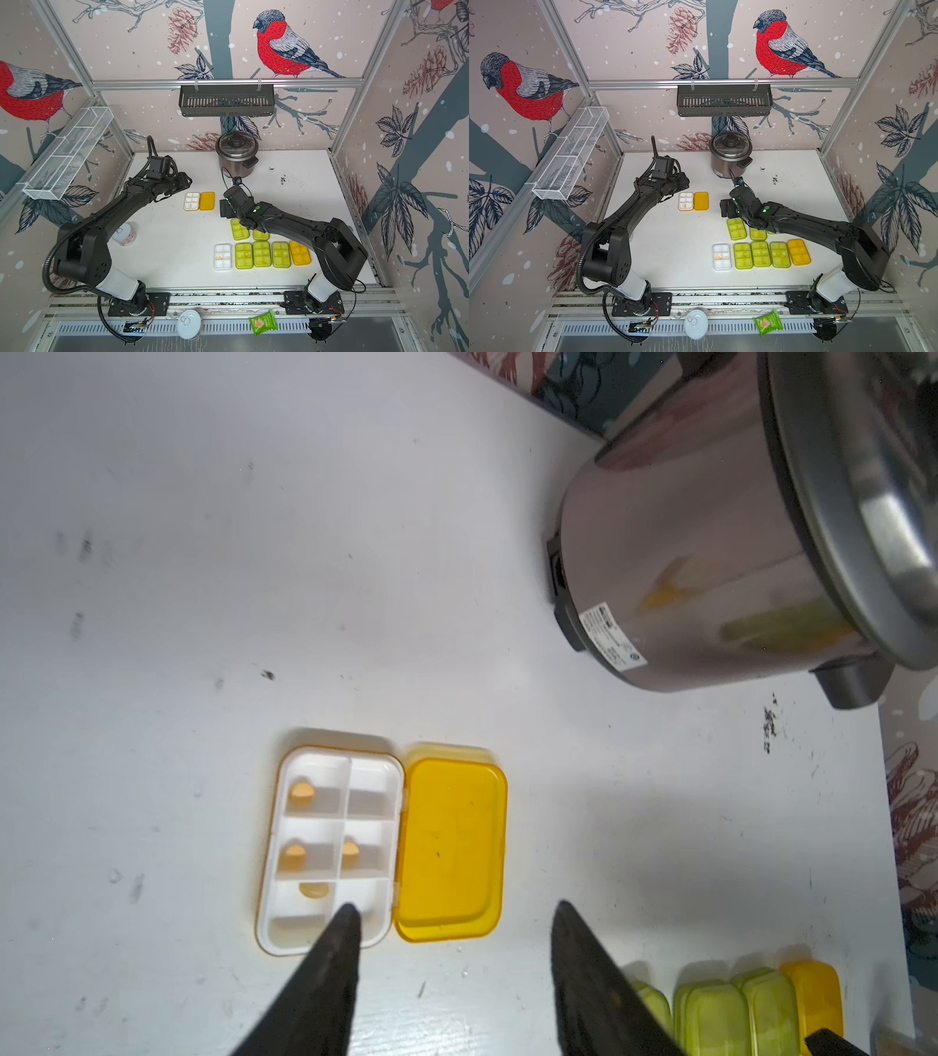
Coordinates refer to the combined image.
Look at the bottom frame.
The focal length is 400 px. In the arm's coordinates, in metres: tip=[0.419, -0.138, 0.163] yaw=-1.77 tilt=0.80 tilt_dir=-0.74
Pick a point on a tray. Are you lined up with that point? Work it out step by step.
Tray: at (332, 853)
Spot straight below the gripper: (335, 841)
Gap right in the picture ~ 0.000 m
Gap up in the picture ~ -0.005 m
Picture right, in the arm's axes = (cos(yaw), sin(yaw)) = (cos(-1.77), sin(-1.77)) = (-0.198, -0.980)
Picture up, in the arm's axes = (-sin(yaw), cos(yaw)) = (0.980, -0.198)
Move = gap right * picture right + gap up * picture up = 0.000 * (-0.198, -0.980) + (-0.005) * (0.980, -0.198) = (-0.005, 0.001) m
Goal = tip + move = (0.419, -0.138) + (-0.005, 0.001) = (0.414, -0.137) m
Length of the move = sqrt((-0.005)**2 + 0.001**2) = 0.005 m
Lined up (within 0.02 m)? 0.005 < 0.02, so yes
